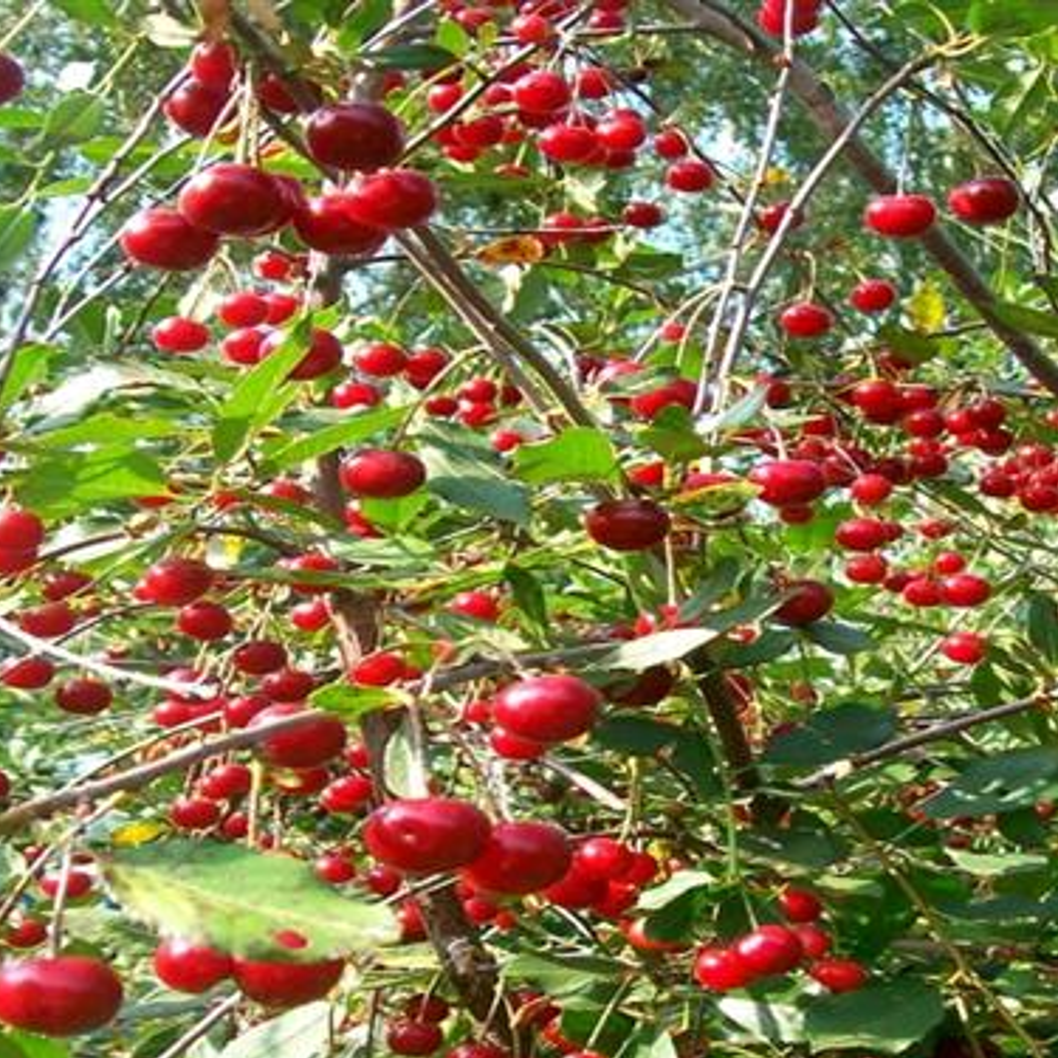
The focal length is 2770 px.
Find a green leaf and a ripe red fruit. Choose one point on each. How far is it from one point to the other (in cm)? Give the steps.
Green leaf: pixel (244, 901), depth: about 36.3 cm
Ripe red fruit: pixel (55, 994), depth: about 38.1 cm
Difference across the image: about 3.3 cm
Depth difference = 38.1 - 36.3 = 1.8 cm
Distance = sqrt(difference across the image^2 + depth difference^2) = sqrt(3.3^2 + 1.8^2) = 3.8 cm
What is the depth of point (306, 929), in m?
0.361
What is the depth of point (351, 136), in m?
0.469
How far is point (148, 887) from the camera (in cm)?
36.5
